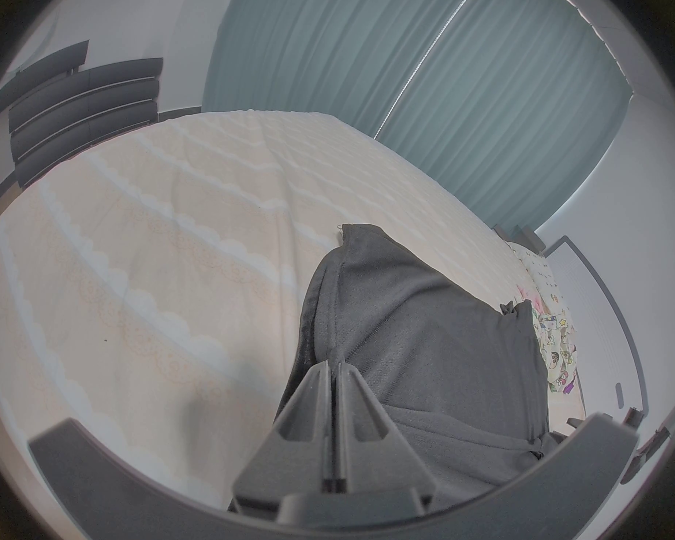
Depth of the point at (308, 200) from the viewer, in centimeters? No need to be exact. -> ~24cm
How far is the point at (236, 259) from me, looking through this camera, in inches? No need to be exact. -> ~6in
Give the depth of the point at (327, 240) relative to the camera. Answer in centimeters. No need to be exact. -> ~21cm
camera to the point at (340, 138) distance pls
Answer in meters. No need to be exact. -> ~0.59m
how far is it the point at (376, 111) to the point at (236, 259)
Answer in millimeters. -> ~1511mm
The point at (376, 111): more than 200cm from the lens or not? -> no
